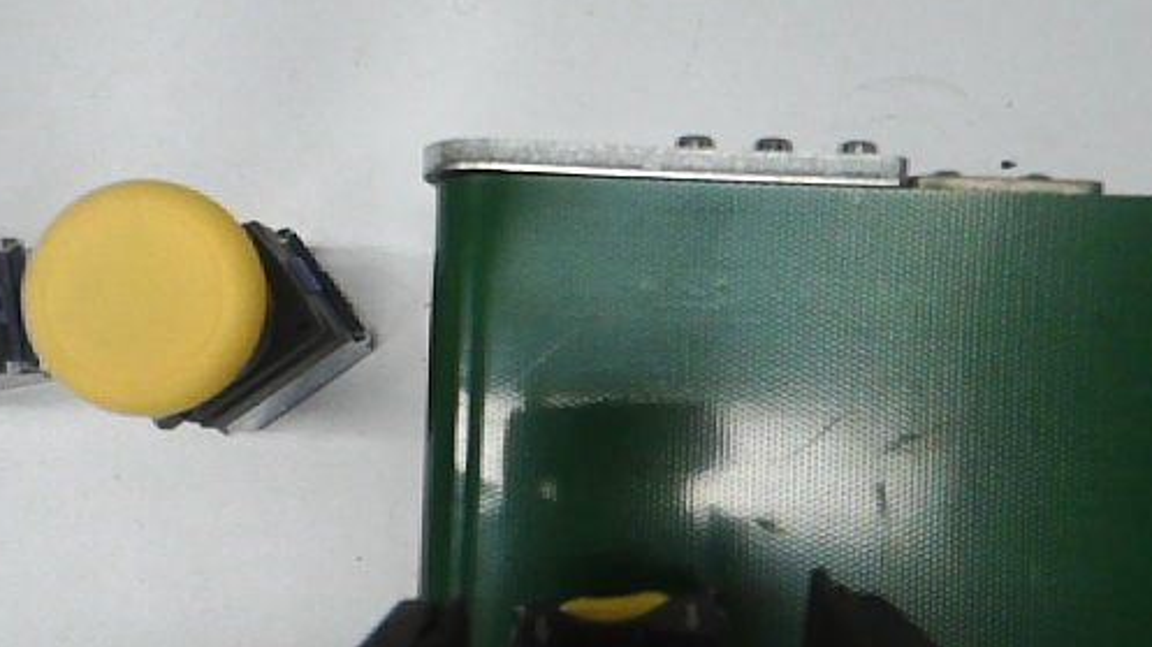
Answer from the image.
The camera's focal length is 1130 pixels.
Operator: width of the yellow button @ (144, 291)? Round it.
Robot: 4 cm
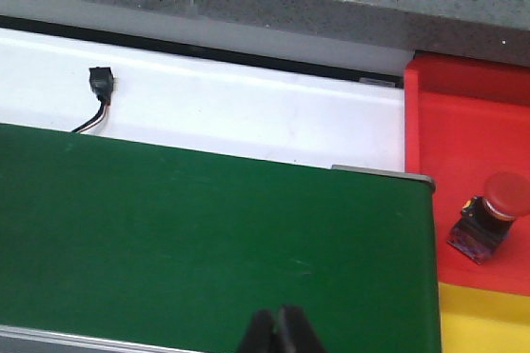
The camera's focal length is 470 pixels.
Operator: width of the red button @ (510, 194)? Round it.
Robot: 4 cm
